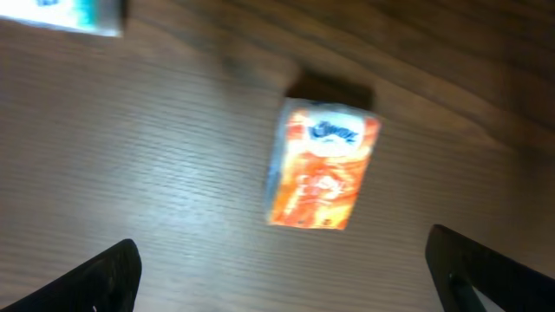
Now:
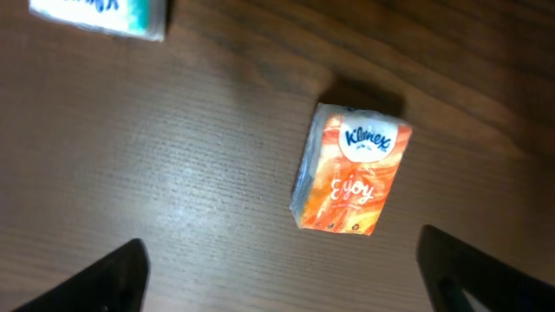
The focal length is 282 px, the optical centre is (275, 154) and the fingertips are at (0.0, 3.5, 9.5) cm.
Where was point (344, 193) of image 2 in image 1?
[313, 188]
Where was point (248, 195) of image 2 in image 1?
[219, 192]
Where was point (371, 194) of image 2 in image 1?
[341, 189]
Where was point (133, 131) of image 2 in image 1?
[97, 130]
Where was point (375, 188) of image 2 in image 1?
[345, 183]
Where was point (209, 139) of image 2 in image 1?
[176, 137]
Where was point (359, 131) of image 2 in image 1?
[324, 125]
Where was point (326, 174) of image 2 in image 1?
[293, 170]
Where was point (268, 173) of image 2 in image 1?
[238, 170]
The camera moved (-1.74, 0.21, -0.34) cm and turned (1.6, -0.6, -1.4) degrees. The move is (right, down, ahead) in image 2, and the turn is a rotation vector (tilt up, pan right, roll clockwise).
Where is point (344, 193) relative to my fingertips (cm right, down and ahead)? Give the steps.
Match in image 1: (313, 188)
Lens distortion: small
Corrected for the turn = (313, 188) rotated by (-1.6, 0.6, 1.4) degrees = (315, 197)
Shift in x = 315 - 344 = -29 px
Pixels from centre = 315 - 275 = 40 px
Depth = (focal length * move right - pixels from centre * move ahead) / shift = (282 * (-1.74) - 40 * (-0.34)) / (-29) = (-490.68 - (-13.6)) / (-29) = -477.08 / (-29) = 16.5 cm
Right of the camera = (x - centre x) * depth / focal length = (344 - 275) * 16.5 / 282 = 4.0 cm
Down from the camera = (y - centre y) * depth / focal length = (193 - 154) * 16.5 / 282 = 2.3 cm
From the fingertips = (right, down, depth) - fingertips = (4.0, 2.3, 16.5) - (0.0, 3.5, 9.5) = (4.0, -1.2, 7.0) cm
Between the fingers? no
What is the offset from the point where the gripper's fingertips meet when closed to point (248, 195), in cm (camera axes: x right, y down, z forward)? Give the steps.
Match in image 1: (219, 192)
Lens distortion: small
Corrected for the turn = (219, 192) rotated by (-1.6, 0.6, 1.4) degrees = (221, 199)
Shift in x = 221 - 248 = -27 px
Pixels from centre = 221 - 275 = -54 px
Depth = (focal length * move right - pixels from centre * move ahead) / shift = (282 * (-1.74) - (-54) * (-0.34)) / (-27) = (-490.68 - 18.36) / (-27) = -509.04 / (-27) = 18.9 cm
Right of the camera = (x - centre x) * depth / focal length = (248 - 275) * 18.9 / 282 = -1.8 cm
Down from the camera = (y - centre y) * depth / focal length = (195 - 154) * 18.9 / 282 = 2.7 cm
From the fingertips = (right, down, depth) - fingertips = (-1.8, 2.7, 18.9) - (0.0, 3.5, 9.5) = (-1.8, -0.8, 9.4) cm
Between the fingers? no
